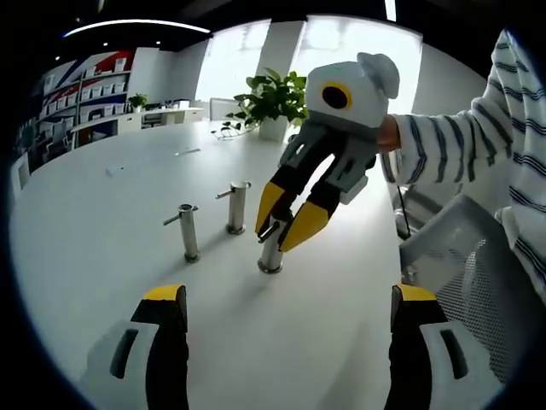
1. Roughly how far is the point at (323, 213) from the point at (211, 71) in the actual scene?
170.6 inches
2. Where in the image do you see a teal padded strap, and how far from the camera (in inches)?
not visible
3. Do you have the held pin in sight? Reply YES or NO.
YES
